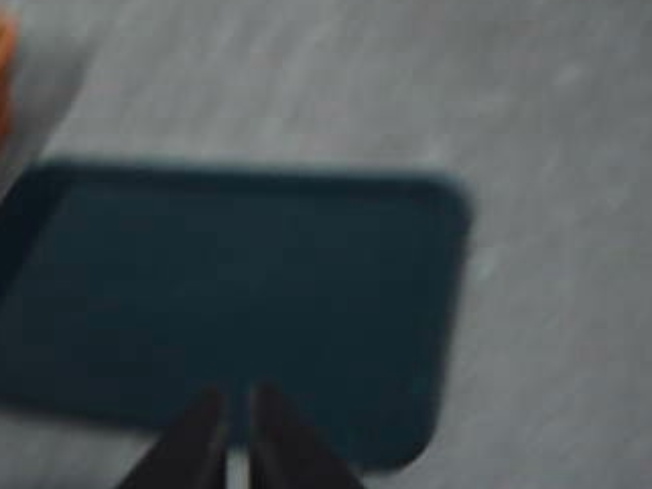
Distance from the fingertips to the dark tray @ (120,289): 36 cm.
